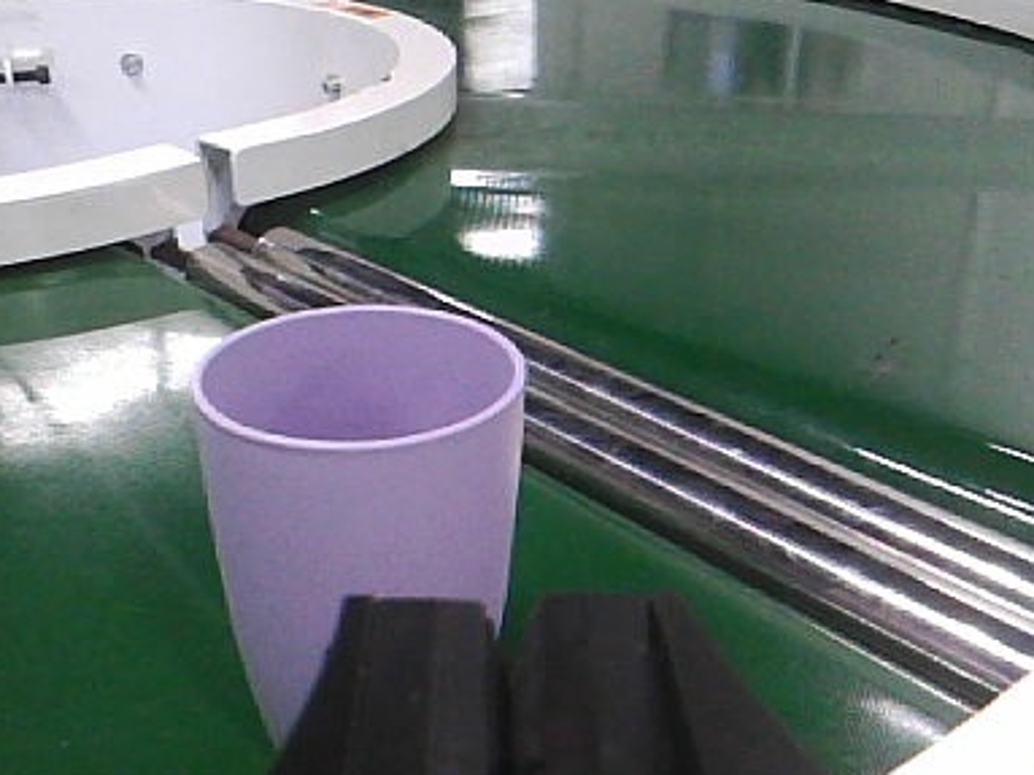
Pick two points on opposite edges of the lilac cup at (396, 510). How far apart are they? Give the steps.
True size ≈ 7.0 cm
Endpoints: (213, 541), (516, 490)
Size in pixels = √((516 − 213)² + (541 − 490)²) = 307 px
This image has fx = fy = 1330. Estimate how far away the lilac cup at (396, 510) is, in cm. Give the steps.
Distance = focal length × true size / size in pixels = 1330 × 7.0 / 307 = 30.3 cm
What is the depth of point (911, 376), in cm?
53.8
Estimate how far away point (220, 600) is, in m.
0.400
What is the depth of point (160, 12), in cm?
111.0
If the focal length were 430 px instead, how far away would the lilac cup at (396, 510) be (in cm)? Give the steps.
Distance = focal length × true size / size in pixels = 430 × 7.0 / 307 = 9.8 cm
